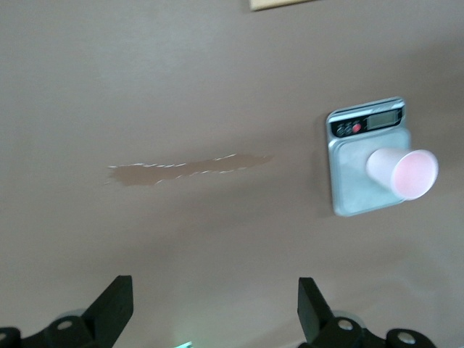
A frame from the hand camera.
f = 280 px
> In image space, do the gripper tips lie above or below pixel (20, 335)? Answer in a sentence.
The gripper tips appear above pixel (20, 335) in the picture.
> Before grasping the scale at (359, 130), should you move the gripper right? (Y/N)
Y
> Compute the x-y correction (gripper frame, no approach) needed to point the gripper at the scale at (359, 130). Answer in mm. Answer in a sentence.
The in-plane displacement from the gripper axis to the scale at (359, 130) amounts to 231 millimeters right and 116 millimeters up.
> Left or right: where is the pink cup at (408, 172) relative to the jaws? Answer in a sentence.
Relative to the end effector, the pink cup at (408, 172) falls on the right.
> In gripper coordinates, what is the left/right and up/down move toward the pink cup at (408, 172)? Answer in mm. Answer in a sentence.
Aligning the claw with the pink cup at (408, 172) in the tool frame takes 272 millimeters right and 47 millimeters up.
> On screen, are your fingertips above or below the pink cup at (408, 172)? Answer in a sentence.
In the 2D image, the fingertips are below the pink cup at (408, 172).
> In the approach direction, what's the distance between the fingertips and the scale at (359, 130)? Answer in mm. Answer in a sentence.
Measured along the approach axis, the fingertips are short of the scale at (359, 130) by 340 millimeters.
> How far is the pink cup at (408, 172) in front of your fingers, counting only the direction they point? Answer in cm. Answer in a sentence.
The approach-axis offset between the TCP and the pink cup at (408, 172) is 26.1 centimeters.
